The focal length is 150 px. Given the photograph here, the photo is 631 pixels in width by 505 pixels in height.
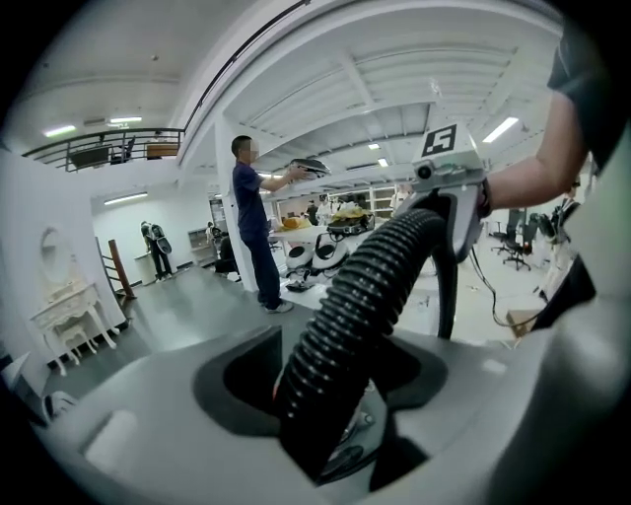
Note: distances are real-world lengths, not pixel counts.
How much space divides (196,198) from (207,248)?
5.409ft

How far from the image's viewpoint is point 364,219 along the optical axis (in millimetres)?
1034

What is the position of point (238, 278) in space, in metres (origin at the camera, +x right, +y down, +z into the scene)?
(-1.662, 0.527, 2.769)

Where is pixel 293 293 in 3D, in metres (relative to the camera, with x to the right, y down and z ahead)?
(-0.369, 0.564, 1.992)

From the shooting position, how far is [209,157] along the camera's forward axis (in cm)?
246.7

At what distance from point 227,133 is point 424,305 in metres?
3.082

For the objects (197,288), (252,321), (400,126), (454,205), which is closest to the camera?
(454,205)

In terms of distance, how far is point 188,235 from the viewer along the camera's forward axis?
12.108ft

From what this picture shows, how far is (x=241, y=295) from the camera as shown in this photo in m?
1.846

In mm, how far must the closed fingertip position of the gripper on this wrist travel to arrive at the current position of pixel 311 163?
1443

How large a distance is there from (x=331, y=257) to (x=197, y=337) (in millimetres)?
1526

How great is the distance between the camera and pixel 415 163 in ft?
0.552

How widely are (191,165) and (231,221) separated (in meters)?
2.437

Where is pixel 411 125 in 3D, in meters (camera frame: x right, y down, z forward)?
(0.770, -1.071, 0.903)

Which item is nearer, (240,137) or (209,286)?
(240,137)

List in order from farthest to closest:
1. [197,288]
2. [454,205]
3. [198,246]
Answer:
1. [198,246]
2. [197,288]
3. [454,205]

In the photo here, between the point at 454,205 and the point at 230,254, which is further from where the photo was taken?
the point at 230,254

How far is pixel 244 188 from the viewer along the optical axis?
114.9cm

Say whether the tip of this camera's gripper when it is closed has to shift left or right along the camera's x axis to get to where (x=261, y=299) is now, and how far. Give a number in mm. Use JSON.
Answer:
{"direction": "left", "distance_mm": 634}

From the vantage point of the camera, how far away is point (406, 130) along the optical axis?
0.991m

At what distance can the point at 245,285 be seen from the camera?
1966mm

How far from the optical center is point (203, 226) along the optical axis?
408.2 cm

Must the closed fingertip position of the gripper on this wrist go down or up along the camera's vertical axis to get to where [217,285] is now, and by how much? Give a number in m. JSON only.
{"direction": "down", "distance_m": 0.515}

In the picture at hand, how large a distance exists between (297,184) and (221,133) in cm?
137.5

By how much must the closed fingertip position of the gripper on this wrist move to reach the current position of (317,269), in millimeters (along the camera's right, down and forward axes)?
(-27, 102, 1229)

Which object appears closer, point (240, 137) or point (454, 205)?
point (454, 205)

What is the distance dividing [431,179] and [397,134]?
149.8 centimetres
